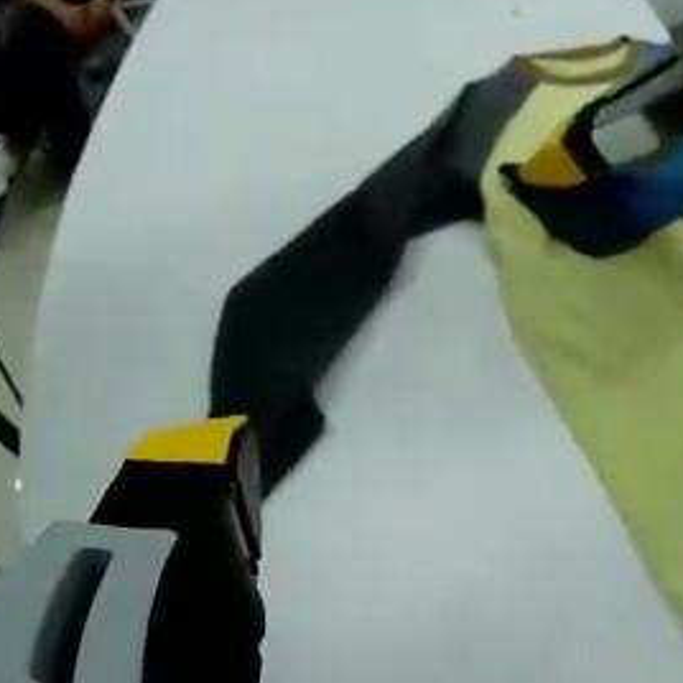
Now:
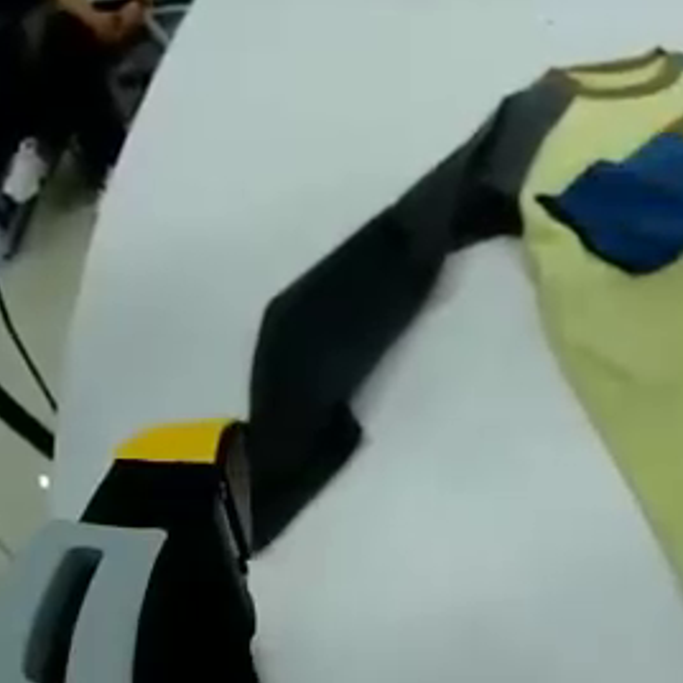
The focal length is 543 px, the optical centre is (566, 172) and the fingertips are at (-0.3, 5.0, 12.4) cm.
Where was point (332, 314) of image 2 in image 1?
[293, 301]
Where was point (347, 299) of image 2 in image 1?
[309, 286]
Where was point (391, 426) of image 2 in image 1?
[355, 414]
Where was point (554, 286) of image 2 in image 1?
[516, 272]
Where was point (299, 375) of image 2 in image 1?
[261, 364]
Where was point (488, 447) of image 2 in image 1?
[452, 434]
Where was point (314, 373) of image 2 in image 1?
[276, 361]
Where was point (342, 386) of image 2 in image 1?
[305, 373]
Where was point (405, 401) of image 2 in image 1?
[369, 388]
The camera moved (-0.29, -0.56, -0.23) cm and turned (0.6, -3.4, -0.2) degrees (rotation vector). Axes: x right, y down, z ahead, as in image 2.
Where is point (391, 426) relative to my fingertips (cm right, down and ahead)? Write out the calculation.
Match in image 1: (355, 414)
Lens distortion: too large to triangulate
Estimated depth ≈ 22.5 cm
Right of the camera ≈ -8.2 cm
Down from the camera ≈ 11.9 cm
From the fingertips = (right, down, depth) − fingertips = (-8.2, 11.9, 22.5) − (-0.3, 5.0, 12.4) = (-7.9, 6.9, 10.1) cm
Between the fingers? no
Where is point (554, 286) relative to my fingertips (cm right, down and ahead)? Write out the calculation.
Match in image 1: (516, 272)
Lens distortion: small
Corrected for the turn = (516, 272) rotated by (-0.6, 3.4, 0.2) degrees = (548, 277)
Disparity in y = 277 − 286 = -9 px, too small to triangulate
Estimated depth ≈ 28.9 cm
Right of the camera = (x − centre x) × depth / focal length = (554 − 566) × 28.9 / 543 = -0.6 cm
Down from the camera = (y − centre y) × depth / focal length = (286 − 172) × 28.9 / 543 = 6.1 cm
From the fingertips = (right, down, depth) − fingertips = (-0.6, 6.1, 28.9) − (-0.3, 5.0, 12.4) = (-0.3, 1.1, 16.5) cm
Between the fingers? no
